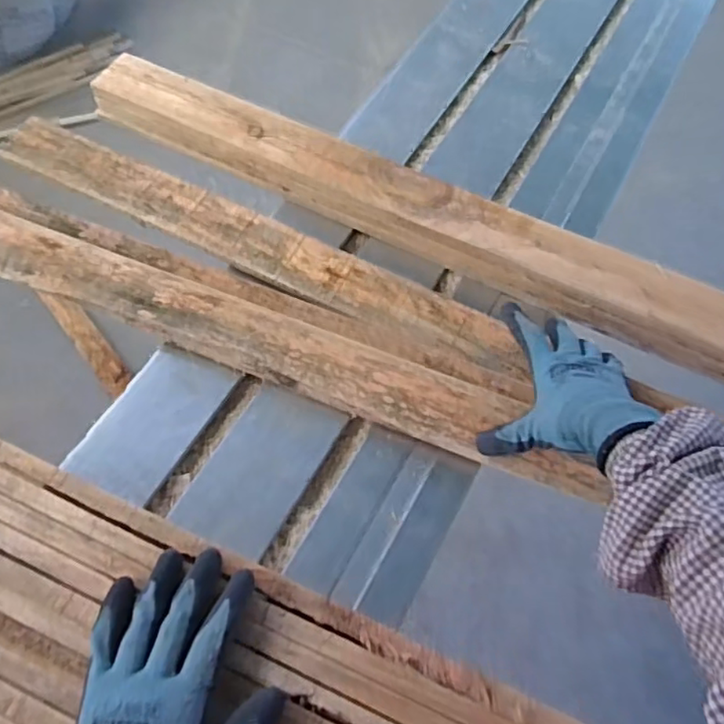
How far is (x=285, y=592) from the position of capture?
0.45 metres

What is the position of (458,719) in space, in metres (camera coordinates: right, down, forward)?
(0.063, 0.228, 0.418)

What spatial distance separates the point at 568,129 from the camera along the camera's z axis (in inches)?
27.59

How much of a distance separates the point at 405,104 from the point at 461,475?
17.38 inches

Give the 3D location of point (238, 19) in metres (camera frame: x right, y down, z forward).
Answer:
(-0.373, -1.043, 1.781)

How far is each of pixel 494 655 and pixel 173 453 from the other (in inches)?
35.10

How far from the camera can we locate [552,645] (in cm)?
119.8

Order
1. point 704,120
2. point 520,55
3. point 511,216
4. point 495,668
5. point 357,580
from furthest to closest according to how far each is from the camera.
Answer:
point 704,120, point 495,668, point 520,55, point 511,216, point 357,580

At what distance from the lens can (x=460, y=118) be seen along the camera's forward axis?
713 millimetres

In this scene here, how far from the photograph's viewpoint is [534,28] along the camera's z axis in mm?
774

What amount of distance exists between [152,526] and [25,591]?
0.296ft

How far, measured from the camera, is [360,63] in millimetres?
1692

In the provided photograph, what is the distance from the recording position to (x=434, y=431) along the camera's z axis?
21.04 inches

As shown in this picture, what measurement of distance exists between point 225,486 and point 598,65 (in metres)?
0.68

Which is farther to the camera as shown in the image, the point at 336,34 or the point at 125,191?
the point at 336,34

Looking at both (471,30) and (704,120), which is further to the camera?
(704,120)

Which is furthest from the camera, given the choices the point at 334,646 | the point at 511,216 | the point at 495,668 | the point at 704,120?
the point at 704,120

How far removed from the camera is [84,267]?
1.935ft

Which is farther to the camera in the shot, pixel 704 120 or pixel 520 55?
pixel 704 120

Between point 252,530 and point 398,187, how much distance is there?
1.155 feet

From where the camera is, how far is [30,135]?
672mm

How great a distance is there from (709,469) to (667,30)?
2.205 feet

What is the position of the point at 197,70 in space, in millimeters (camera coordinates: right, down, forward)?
(-481, -857, 1736)
